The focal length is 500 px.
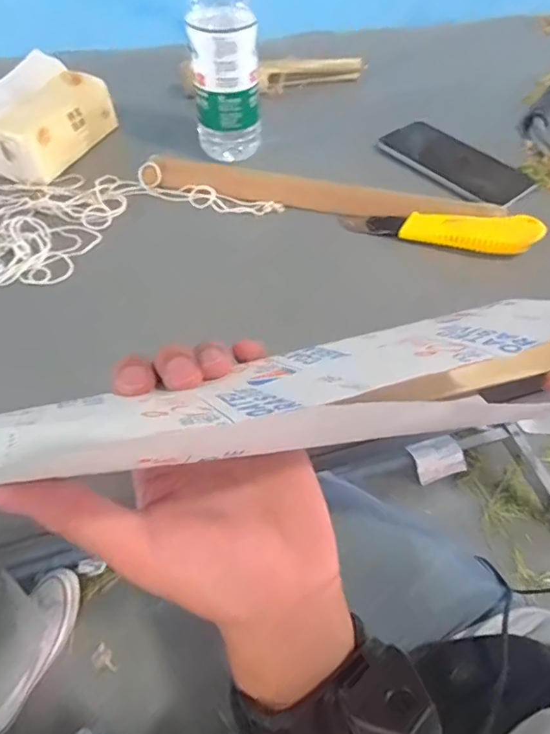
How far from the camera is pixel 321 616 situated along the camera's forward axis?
22.6 centimetres

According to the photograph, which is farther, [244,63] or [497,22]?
[497,22]

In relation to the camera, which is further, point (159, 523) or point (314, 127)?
point (314, 127)

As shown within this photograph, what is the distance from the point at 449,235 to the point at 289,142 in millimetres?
374

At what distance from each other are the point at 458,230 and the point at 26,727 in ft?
3.650

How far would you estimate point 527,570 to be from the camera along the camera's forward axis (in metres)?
1.082

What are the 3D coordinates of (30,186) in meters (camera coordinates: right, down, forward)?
(-0.232, -0.172, 0.484)

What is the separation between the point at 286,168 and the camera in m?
0.722

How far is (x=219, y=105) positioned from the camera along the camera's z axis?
475 millimetres

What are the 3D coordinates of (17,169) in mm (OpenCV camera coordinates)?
(-244, -188, 484)

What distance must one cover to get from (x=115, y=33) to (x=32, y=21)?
0.520ft

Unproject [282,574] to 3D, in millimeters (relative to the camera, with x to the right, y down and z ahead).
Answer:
(4, 90, 224)

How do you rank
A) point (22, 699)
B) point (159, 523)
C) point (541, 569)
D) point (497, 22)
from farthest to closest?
point (541, 569), point (22, 699), point (497, 22), point (159, 523)

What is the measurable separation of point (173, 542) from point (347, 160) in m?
0.656

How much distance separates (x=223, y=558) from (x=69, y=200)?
388 millimetres

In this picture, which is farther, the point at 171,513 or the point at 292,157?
the point at 292,157

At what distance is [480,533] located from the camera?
3.674 ft

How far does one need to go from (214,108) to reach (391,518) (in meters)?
0.466

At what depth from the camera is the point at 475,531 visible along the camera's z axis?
1119 millimetres

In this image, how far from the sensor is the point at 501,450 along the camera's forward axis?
1216mm

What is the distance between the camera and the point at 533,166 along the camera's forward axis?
515 millimetres

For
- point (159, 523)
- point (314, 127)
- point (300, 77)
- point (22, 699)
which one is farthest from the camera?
point (22, 699)

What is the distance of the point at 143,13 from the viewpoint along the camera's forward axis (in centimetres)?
102.0
